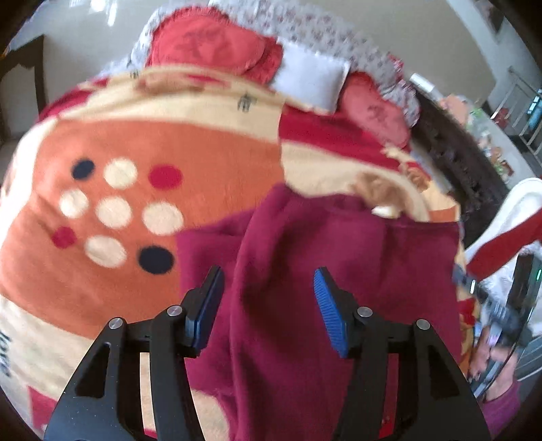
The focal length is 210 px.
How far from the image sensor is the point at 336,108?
691 mm

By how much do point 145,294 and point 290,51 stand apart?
74.1 centimetres

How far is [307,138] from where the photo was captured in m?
0.293

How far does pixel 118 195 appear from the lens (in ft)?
0.552

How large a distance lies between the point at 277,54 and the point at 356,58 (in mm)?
378

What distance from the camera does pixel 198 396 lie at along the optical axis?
12.4cm

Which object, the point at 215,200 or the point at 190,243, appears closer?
the point at 190,243

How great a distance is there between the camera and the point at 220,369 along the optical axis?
0.411 ft

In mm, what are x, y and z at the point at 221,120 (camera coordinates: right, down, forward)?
(-60, -132, 240)

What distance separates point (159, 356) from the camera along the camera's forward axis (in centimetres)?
5.1

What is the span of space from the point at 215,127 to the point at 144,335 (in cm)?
23.3

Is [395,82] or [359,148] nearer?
[359,148]

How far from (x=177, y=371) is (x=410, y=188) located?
1.453 ft

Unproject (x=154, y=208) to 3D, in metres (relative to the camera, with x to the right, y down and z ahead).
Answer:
(-0.108, -0.014, 0.180)

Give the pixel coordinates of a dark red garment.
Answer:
(322, 258)

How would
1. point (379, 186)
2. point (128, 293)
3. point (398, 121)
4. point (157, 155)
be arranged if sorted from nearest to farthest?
point (128, 293)
point (157, 155)
point (379, 186)
point (398, 121)

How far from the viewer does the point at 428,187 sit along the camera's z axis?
47.5 cm

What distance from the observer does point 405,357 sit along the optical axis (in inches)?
2.25
